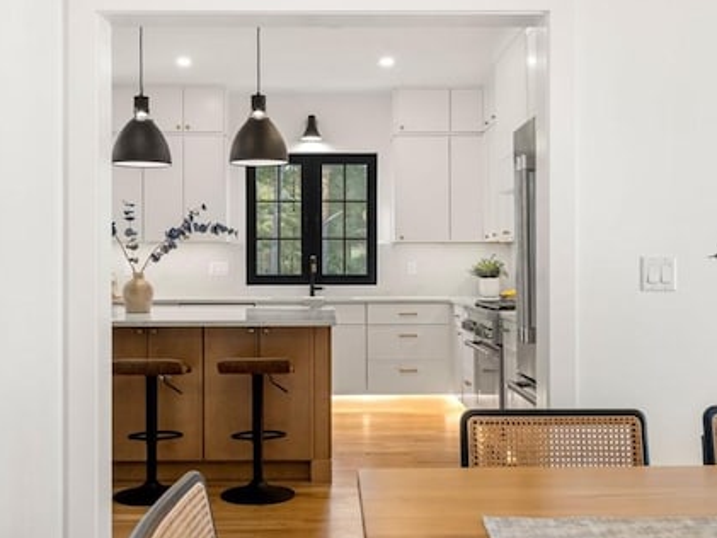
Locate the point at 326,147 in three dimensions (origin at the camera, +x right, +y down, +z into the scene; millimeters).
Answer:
(-287, -1076, 7915)

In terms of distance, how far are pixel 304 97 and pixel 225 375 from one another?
3.76 metres

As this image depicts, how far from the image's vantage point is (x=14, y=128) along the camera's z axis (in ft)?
8.10

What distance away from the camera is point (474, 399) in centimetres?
641

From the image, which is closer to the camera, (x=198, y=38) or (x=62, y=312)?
(x=62, y=312)

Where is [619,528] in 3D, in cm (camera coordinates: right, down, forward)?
(42, 42, 144)

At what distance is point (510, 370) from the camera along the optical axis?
5458 mm

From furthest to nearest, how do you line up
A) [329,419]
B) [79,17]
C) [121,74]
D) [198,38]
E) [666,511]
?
[121,74] → [198,38] → [329,419] → [79,17] → [666,511]

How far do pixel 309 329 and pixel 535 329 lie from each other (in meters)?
1.87

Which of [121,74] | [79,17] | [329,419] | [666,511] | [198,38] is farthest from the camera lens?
[121,74]

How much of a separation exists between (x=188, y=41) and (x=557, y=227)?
3.82 m

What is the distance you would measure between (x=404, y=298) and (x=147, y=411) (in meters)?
3.48

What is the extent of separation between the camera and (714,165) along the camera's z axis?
2.99 m

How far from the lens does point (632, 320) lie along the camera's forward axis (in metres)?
2.98

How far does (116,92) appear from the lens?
7339mm

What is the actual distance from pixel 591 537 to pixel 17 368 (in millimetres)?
1727

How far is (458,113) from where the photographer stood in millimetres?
7587

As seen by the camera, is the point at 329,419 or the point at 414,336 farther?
the point at 414,336

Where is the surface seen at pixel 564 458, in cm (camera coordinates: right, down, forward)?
(48, 44, 209)

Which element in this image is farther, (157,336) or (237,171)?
(237,171)

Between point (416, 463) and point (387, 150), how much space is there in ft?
11.5

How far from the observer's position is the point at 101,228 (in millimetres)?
2949

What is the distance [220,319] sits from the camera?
478cm
